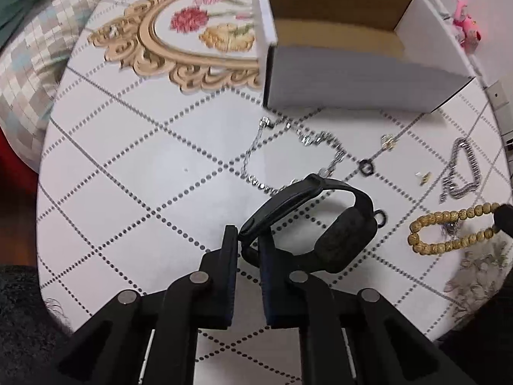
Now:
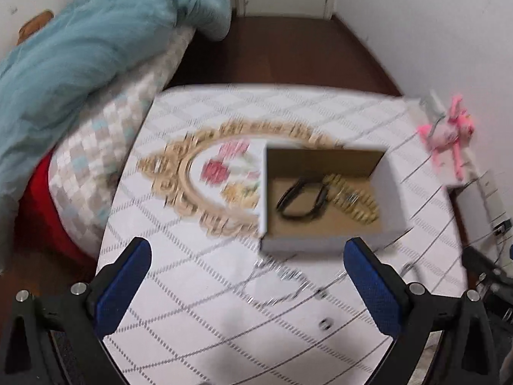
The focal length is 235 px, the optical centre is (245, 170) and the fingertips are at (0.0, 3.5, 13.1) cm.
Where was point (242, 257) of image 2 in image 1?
[239, 115]
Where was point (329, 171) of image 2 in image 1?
[345, 20]
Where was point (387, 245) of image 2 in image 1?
[433, 109]
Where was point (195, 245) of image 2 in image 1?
[164, 110]
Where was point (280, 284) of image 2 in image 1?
[303, 152]
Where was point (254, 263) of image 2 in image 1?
[259, 120]
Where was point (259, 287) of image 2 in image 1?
[271, 159]
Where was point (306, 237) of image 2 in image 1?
[337, 48]
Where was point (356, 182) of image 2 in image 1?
[380, 32]
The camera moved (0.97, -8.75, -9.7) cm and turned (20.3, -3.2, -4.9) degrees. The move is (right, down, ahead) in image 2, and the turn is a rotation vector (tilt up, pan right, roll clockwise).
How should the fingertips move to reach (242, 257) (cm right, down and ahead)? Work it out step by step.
Same point in image 1: (239, 115)
Lens distortion: too large to triangulate
Depth ≈ 28.1 cm
Right of the camera ≈ -0.4 cm
Down from the camera ≈ 11.0 cm
Offset = (right, down, depth) - fingertips = (-0.4, 11.0, 28.1) - (0.0, 3.5, 13.1) = (-0.4, 7.5, 15.0) cm
Between the fingers? no
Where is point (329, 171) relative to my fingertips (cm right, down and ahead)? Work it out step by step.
Same point in image 1: (345, 20)
Lens distortion: too large to triangulate
Depth ≈ 32.9 cm
Right of the camera ≈ 12.3 cm
Down from the camera ≈ 0.2 cm
Offset = (right, down, depth) - fingertips = (12.3, 0.2, 32.9) - (0.0, 3.5, 13.1) = (12.3, -3.3, 19.8) cm
Between the fingers? no
